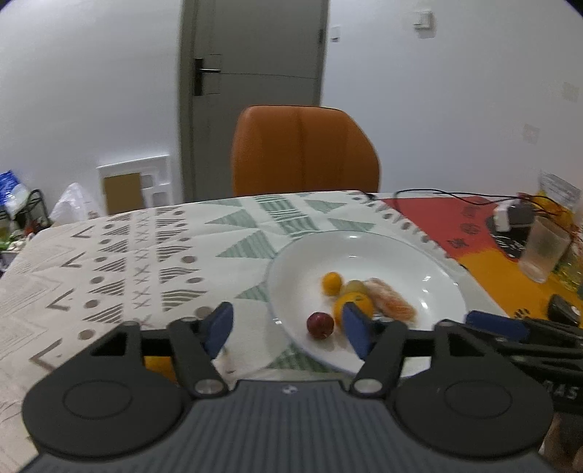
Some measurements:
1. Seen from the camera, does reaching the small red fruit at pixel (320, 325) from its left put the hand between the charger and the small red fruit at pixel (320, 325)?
No.
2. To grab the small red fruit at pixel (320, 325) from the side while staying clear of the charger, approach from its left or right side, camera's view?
Left.
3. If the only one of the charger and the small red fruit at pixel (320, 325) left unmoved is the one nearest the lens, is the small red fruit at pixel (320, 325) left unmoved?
Yes.
